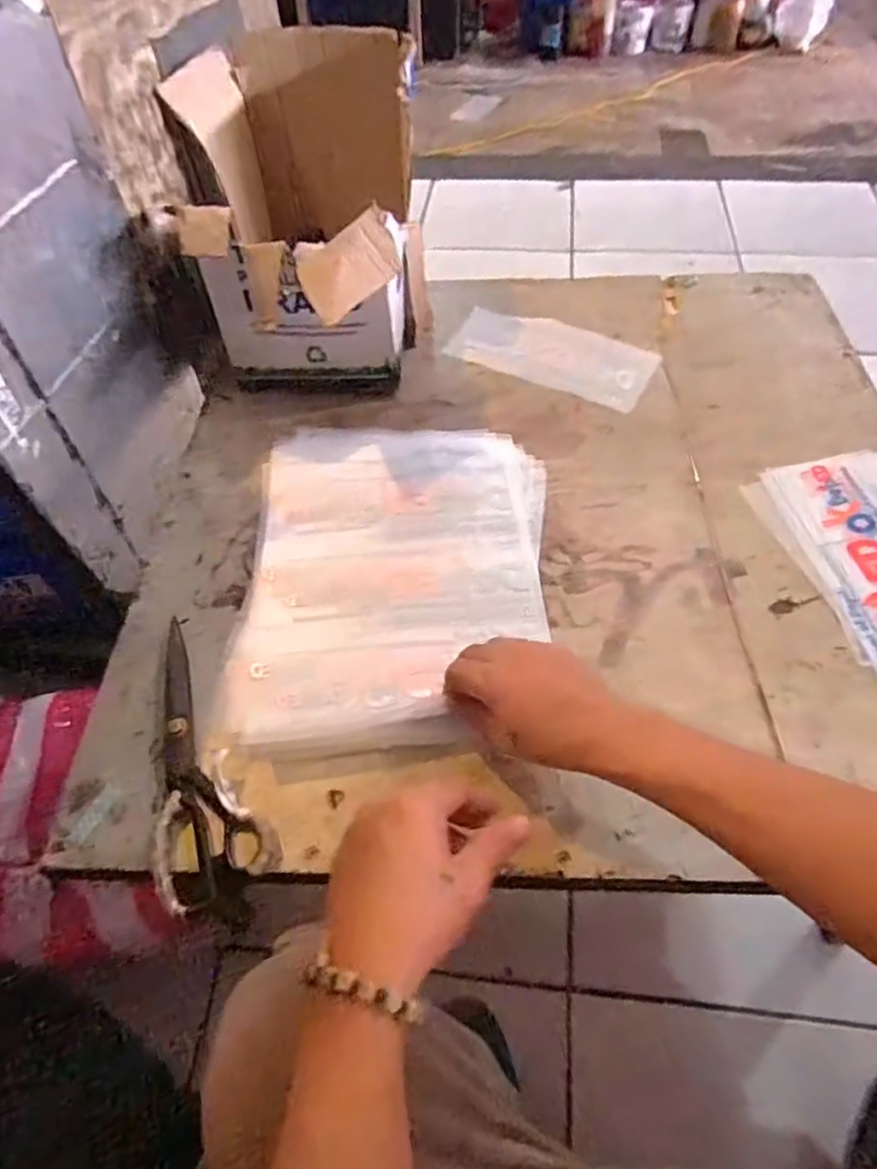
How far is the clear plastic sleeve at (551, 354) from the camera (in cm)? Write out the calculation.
Opposite edges: (462, 325), (648, 386)
Real size ≈ 24.0 cm
Apparent size = sqrt((648 - 462)^2 + (386 - 325)^2) = 196 px
Focal length ≈ 670 px
Depth = focal length * real size / apparent size = 670 * 24.0 / 196 = 82.0 cm
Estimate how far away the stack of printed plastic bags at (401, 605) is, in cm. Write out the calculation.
Opposite edges: (234, 638), (551, 638)
Real size ≈ 29.7 cm
Apparent size = 551 - 234 = 317 px
Depth = focal length * real size / apparent size = 670 * 29.7 / 317 = 62.8 cm
